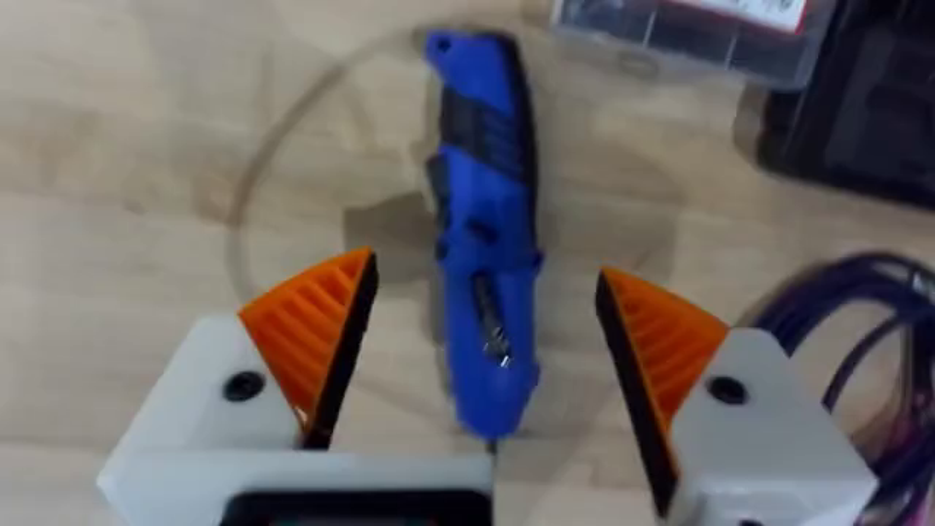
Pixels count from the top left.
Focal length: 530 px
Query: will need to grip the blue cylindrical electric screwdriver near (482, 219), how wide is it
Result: Just about 4.8 centimetres.
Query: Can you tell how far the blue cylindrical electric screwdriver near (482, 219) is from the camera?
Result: I'd say 25.2 centimetres.
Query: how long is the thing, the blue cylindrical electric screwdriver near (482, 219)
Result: Approximately 20.1 centimetres.
